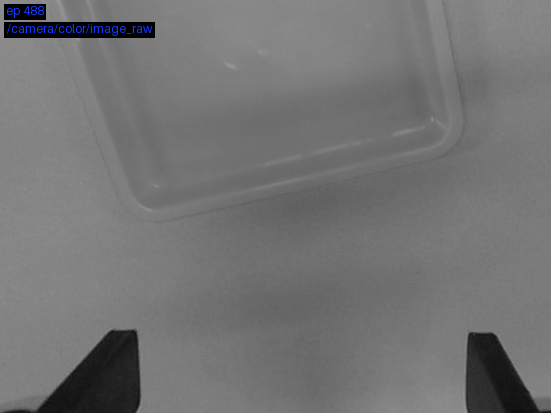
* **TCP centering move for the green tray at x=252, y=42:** 71 millimetres left, then 116 millimetres up
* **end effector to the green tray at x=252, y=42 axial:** 361 millimetres
